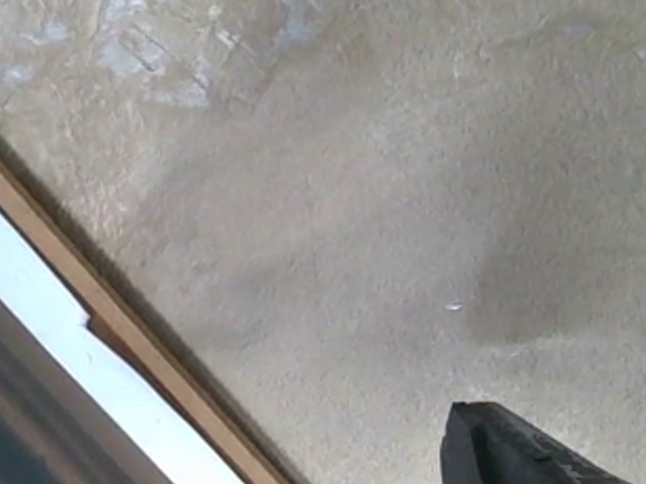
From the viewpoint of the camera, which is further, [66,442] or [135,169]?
[66,442]

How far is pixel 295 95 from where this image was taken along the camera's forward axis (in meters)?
0.153

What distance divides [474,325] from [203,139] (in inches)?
2.30

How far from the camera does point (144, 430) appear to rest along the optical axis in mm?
190

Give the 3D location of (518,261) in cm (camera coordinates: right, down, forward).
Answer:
(3.3, 0.3, 15.5)

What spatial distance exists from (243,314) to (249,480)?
0.124ft

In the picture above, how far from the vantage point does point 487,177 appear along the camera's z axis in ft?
0.492

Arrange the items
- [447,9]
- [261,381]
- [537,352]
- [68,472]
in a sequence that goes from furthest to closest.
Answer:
1. [68,472]
2. [261,381]
3. [537,352]
4. [447,9]

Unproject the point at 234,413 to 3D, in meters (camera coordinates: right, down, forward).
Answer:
(-0.019, 0.036, 0.187)

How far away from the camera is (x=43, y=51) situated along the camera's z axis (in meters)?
0.164

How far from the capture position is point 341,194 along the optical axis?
0.520 ft

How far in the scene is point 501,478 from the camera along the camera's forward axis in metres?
0.128

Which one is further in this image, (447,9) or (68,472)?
(68,472)

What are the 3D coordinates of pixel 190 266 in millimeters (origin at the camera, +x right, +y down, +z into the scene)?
(-26, 5, 175)

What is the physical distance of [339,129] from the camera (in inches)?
6.06

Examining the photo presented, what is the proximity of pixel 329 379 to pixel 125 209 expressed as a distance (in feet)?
0.169

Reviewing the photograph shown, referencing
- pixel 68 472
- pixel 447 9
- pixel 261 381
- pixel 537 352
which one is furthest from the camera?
pixel 68 472

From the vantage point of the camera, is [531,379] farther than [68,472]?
No

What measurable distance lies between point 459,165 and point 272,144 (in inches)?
1.28

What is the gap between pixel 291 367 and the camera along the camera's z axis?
0.178 m

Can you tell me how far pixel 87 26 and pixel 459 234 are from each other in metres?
0.075

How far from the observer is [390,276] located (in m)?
0.163

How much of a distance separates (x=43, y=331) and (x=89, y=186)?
3.4cm
